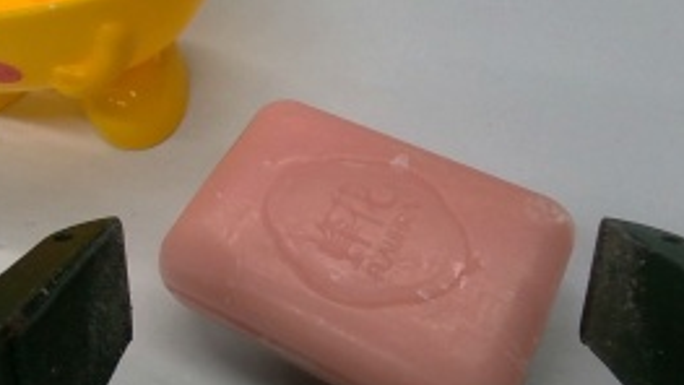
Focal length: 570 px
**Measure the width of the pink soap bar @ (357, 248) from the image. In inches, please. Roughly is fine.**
2

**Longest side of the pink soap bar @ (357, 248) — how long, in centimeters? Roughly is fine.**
8

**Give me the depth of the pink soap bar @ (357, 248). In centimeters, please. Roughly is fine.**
11

